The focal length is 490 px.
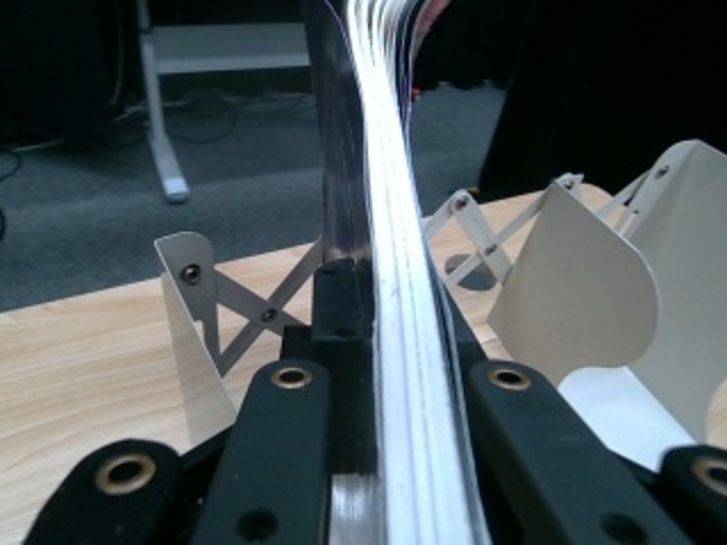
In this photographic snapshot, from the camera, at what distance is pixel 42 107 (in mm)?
1402

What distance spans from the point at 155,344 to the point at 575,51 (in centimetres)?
130.8

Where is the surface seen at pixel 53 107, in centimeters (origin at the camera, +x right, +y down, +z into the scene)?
(-92.8, -49.4, 139.5)

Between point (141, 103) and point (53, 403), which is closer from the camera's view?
point (53, 403)

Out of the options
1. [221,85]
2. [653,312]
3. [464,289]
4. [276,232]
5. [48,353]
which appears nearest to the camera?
[653,312]

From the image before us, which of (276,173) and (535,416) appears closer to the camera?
(535,416)

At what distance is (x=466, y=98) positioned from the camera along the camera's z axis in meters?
2.415

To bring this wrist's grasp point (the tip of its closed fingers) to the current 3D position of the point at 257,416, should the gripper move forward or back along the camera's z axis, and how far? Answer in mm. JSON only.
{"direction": "back", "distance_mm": 50}

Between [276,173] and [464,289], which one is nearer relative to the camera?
[464,289]

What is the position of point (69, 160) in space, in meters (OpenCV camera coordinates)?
(-0.975, -0.373, 1.550)

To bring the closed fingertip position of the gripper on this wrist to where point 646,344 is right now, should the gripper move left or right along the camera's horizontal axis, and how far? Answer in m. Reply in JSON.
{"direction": "right", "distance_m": 0.150}

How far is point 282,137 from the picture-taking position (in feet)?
6.080

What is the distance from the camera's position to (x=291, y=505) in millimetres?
50

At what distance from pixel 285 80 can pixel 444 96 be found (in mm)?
778

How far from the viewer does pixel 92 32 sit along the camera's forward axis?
1215mm

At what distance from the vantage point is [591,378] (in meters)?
0.391

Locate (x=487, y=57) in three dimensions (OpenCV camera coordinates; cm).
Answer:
(59.6, -104.7, 245.3)

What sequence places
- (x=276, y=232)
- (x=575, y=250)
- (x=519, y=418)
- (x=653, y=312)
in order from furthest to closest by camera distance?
(x=276, y=232) > (x=575, y=250) > (x=653, y=312) > (x=519, y=418)

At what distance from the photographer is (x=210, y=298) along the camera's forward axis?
0.220 metres

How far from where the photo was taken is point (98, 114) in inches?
54.29

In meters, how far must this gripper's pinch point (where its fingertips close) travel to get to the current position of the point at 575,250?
0.225

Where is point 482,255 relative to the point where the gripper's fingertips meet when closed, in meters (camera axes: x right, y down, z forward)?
(0.077, -0.019, 0.216)

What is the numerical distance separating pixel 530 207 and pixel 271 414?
287 millimetres

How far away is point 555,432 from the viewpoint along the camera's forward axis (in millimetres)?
64

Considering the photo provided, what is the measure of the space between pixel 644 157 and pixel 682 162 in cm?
105.6

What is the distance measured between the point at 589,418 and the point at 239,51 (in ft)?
5.391
